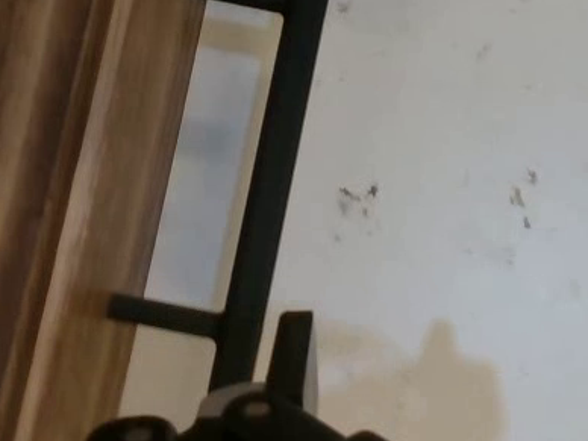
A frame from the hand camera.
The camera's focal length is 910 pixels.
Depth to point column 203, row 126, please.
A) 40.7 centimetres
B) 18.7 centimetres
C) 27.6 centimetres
A)
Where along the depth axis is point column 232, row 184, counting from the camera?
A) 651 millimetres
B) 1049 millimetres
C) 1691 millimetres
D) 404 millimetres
D)
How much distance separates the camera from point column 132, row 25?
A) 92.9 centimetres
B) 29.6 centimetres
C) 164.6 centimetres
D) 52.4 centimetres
B)
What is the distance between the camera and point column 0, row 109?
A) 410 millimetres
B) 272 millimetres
B)
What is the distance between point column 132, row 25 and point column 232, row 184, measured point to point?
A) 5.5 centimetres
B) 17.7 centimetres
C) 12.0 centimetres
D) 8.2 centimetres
C)
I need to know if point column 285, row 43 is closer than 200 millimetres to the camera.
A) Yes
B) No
B)
